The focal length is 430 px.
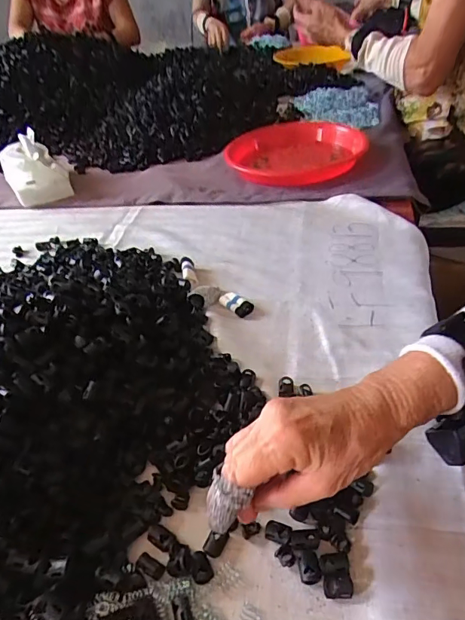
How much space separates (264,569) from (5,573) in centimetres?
16.7

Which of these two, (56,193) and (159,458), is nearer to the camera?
(159,458)

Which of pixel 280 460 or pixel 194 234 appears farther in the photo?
pixel 194 234

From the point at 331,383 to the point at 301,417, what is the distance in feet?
0.504

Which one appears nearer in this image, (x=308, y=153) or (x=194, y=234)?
(x=194, y=234)

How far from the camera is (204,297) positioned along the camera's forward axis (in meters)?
0.510

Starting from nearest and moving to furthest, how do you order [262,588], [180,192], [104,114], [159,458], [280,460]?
[280,460] < [262,588] < [159,458] < [180,192] < [104,114]

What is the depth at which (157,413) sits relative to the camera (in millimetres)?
376

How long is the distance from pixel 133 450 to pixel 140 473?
2.1cm

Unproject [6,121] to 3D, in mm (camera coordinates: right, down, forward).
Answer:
(-467, -383, 1023)

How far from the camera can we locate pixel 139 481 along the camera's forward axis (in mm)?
348

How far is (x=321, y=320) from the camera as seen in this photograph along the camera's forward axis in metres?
0.468

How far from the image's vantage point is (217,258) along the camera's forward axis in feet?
1.952

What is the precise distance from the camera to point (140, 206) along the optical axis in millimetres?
757

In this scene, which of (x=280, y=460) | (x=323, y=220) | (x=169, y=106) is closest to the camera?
(x=280, y=460)

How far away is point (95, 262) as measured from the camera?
606mm

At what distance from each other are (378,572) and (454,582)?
0.162 ft

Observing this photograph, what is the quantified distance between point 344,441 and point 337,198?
1.539 feet

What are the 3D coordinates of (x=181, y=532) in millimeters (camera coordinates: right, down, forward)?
(-39, 169, 307)

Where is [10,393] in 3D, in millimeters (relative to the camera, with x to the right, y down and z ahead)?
(-165, 65, 332)

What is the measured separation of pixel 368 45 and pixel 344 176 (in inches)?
6.89

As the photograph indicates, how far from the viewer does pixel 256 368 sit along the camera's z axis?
0.422 metres

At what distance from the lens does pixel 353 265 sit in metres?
0.528
